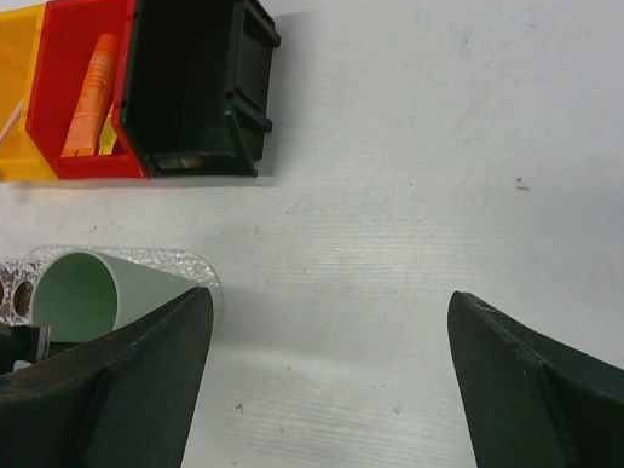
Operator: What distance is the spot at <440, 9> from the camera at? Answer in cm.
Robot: I'd estimate 42.7 centimetres.
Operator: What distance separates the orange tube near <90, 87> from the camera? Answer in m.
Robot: 0.520 metres or so.
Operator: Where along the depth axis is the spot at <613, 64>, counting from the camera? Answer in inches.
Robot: I'd say 14.3 inches.
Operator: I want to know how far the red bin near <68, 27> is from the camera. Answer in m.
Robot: I'd say 0.520 metres.
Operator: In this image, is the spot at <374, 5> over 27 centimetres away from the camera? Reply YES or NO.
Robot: YES
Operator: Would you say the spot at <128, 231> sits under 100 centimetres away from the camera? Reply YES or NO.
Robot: YES
